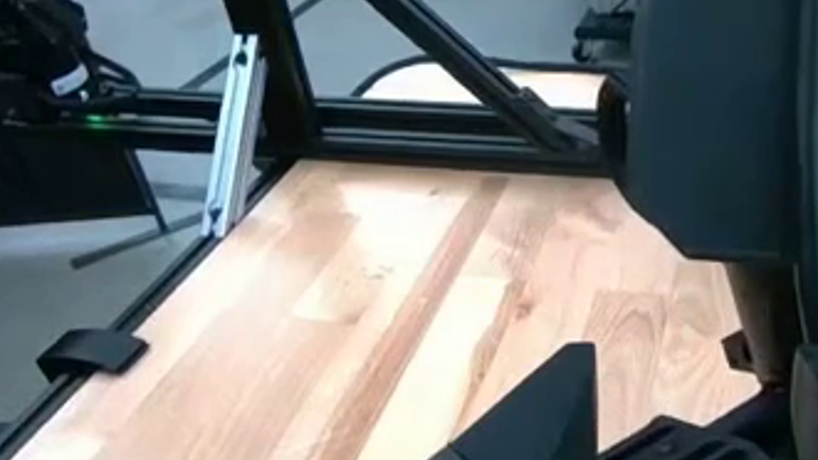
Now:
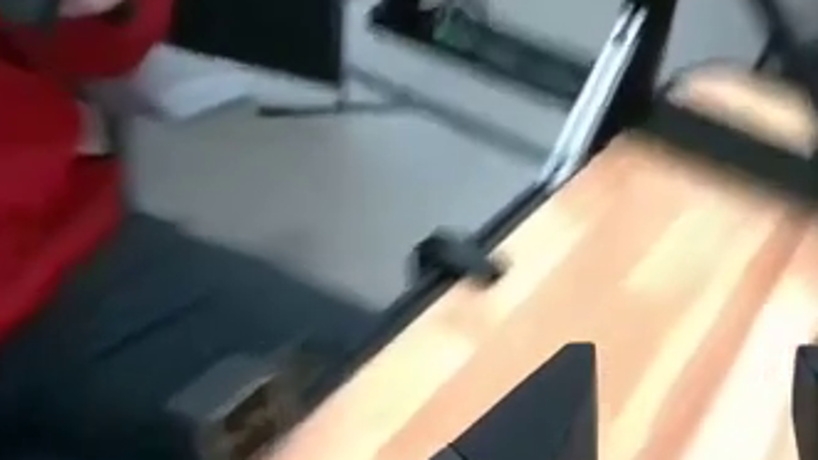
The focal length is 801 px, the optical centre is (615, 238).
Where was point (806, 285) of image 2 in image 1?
[495, 256]
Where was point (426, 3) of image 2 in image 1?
[61, 91]
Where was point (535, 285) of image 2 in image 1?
[183, 353]
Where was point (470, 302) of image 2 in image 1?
[103, 396]
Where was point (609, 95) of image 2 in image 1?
[248, 126]
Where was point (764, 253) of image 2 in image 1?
[450, 238]
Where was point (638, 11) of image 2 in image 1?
[251, 31]
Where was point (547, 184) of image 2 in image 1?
[209, 240]
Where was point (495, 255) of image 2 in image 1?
[135, 335]
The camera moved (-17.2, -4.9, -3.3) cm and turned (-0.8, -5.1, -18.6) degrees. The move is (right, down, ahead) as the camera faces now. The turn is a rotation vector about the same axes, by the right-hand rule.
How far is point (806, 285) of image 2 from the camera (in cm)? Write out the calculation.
In image 1: (495, 256)
Lens distortion: small
Without the rotation = (495, 256) rotated by (0.8, 5.1, 18.6) degrees = (568, 217)
Shift in x = 568 - 806 = -238 px
Pixels from centre = 568 - 615 = -47 px
Depth = (focal length * move right - pixels from centre * move ahead) / shift = (801 * (-17.2) - (-47) * (-3.3)) / (-238) = (-13777.2 - 155.1) / (-238) = -13932.3 / (-238) = 58.5 cm
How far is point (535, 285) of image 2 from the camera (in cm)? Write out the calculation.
In image 1: (183, 353)
Lens distortion: small
Without the rotation = (183, 353) rotated by (0.8, 5.1, 18.6) degrees = (259, 211)
Shift in x = 259 - 535 = -276 px
Pixels from centre = 259 - 615 = -356 px
Depth = (focal length * move right - pixels from centre * move ahead) / shift = (801 * (-17.2) - (-356) * (-3.3)) / (-276) = (-13777.2 - 1174.8) / (-276) = -14952 / (-276) = 54.2 cm
